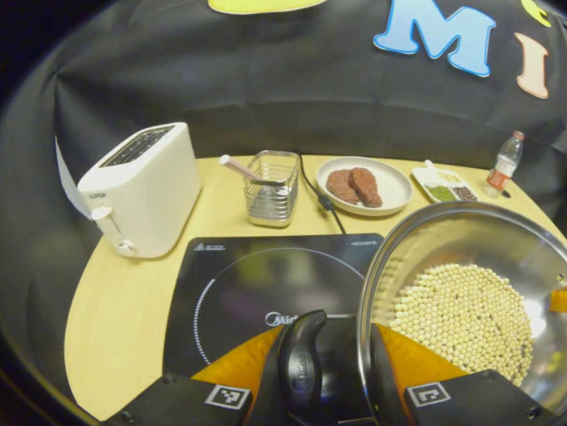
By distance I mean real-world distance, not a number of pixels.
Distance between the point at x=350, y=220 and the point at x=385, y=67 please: 448 millimeters
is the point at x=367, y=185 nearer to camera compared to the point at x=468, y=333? no
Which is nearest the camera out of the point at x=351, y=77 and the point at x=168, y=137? the point at x=168, y=137
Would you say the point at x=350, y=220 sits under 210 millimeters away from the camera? no
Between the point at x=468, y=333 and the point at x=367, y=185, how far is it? 405 millimeters
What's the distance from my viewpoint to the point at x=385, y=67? 444 millimeters
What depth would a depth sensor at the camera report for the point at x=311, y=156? 648 millimeters
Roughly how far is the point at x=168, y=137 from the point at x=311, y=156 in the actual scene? 402 millimeters
